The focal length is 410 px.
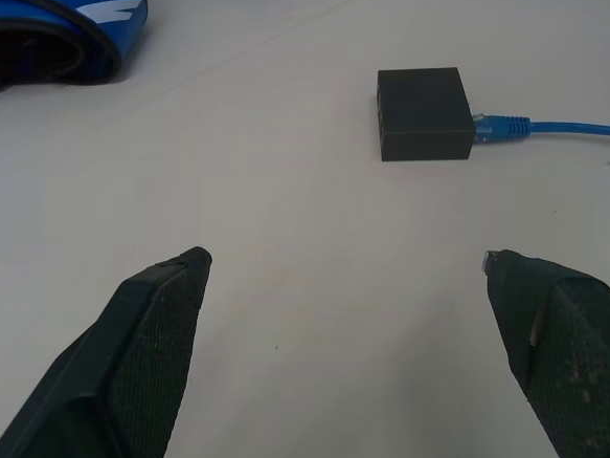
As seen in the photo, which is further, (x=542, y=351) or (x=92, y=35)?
(x=92, y=35)

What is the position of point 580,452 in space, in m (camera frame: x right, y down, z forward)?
(0.044, 0.036, 0.064)

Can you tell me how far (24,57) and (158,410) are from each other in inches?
12.96

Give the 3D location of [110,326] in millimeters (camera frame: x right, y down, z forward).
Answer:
(-31, 16, 66)

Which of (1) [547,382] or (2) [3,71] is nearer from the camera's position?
(1) [547,382]

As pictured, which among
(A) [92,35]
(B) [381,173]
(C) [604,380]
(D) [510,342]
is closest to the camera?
(C) [604,380]

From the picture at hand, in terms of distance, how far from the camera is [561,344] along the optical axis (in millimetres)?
69

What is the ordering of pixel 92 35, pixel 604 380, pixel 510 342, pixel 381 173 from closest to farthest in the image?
1. pixel 604 380
2. pixel 510 342
3. pixel 381 173
4. pixel 92 35

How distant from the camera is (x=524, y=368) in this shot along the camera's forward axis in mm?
81

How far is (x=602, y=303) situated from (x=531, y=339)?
0.052ft

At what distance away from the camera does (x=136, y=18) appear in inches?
12.26

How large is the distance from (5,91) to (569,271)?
1.317 feet

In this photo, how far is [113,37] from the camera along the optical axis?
28.6cm

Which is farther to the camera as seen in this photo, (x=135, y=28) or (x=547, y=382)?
(x=135, y=28)

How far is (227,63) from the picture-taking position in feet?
1.03

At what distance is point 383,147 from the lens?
0.21 m

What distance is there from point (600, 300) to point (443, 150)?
156 mm

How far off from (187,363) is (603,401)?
76mm

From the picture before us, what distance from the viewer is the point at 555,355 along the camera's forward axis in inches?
2.78

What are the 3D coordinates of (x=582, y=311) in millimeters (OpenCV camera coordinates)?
(45, 13, 65)

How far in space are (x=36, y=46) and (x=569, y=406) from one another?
0.37 metres

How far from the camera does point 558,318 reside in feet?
0.23

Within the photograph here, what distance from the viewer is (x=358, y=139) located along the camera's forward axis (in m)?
0.24
